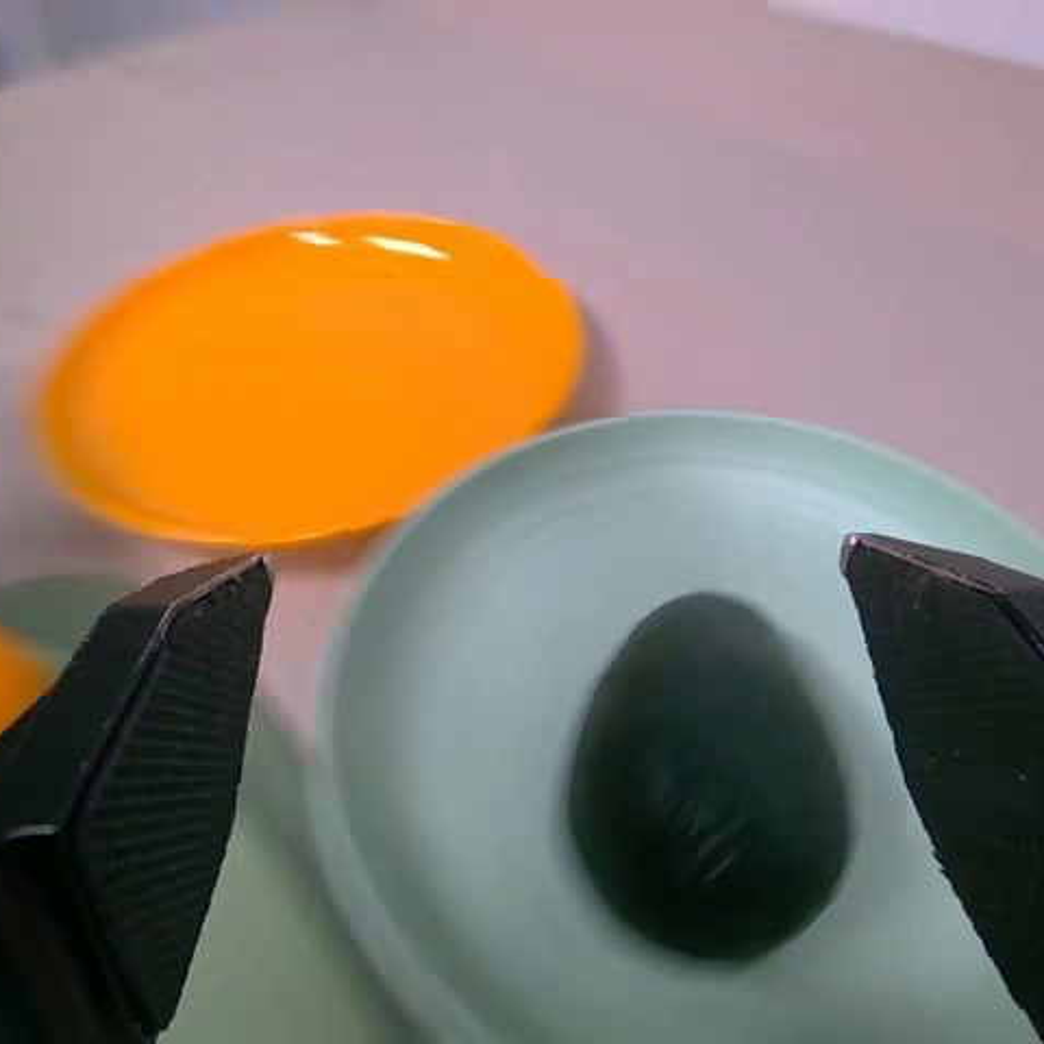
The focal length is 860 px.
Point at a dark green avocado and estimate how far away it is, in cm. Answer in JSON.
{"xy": [707, 773], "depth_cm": 15.7}
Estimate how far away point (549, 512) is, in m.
0.252
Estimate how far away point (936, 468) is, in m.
0.261
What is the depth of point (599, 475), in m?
0.262
